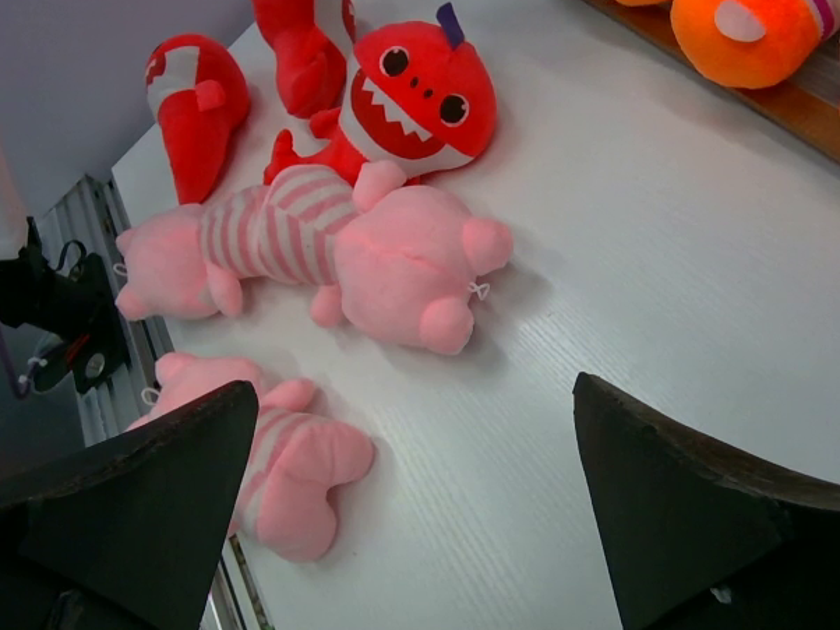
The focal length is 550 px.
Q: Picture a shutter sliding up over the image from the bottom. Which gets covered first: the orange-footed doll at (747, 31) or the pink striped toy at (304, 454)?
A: the pink striped toy
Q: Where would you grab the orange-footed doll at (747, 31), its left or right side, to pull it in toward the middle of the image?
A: left
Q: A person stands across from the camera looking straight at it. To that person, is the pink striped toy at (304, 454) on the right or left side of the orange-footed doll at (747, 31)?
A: right
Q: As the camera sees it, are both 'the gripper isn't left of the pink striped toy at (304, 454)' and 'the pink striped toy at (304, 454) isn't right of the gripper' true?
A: yes
